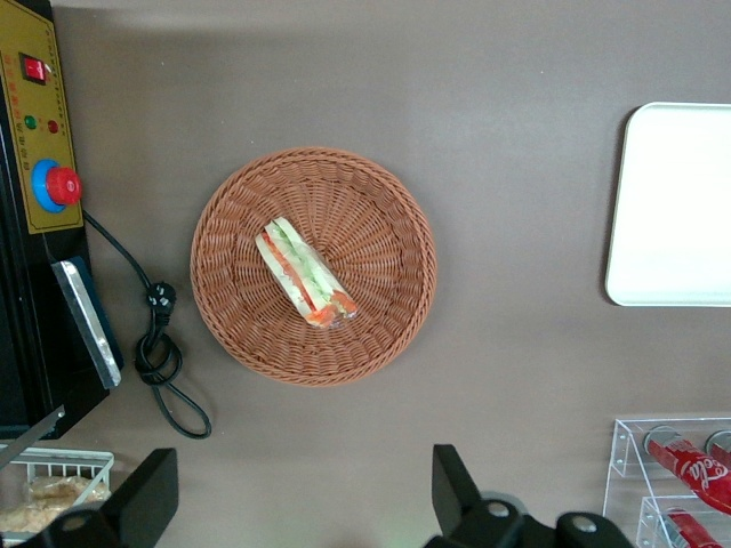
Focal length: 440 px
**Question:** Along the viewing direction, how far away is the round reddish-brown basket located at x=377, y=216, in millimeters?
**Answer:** Approx. 566 mm

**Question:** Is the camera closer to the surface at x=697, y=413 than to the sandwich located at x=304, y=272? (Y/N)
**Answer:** N

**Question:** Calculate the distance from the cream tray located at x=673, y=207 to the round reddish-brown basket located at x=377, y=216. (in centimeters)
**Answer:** Approx. 39.7 cm

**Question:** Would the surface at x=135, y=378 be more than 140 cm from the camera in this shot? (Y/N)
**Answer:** N

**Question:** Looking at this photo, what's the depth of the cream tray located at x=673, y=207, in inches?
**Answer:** Approx. 23.1 in

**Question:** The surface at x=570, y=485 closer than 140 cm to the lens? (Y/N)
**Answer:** Y

